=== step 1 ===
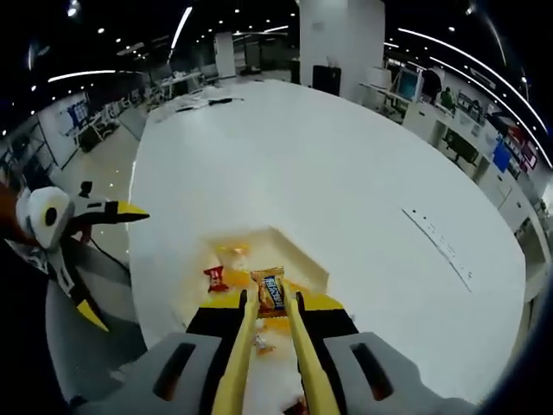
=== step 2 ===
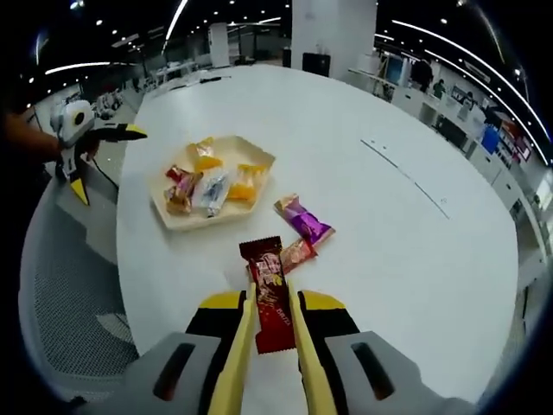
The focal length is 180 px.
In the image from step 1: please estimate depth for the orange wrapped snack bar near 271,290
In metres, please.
0.123
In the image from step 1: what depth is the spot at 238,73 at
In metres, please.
4.540
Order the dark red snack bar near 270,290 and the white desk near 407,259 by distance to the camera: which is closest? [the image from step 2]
dark red snack bar
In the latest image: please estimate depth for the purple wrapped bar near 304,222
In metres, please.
0.235
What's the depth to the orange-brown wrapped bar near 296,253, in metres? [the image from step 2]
0.212
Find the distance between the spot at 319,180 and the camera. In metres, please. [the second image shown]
0.310
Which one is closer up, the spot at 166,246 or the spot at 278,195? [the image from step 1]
spot at 166,246
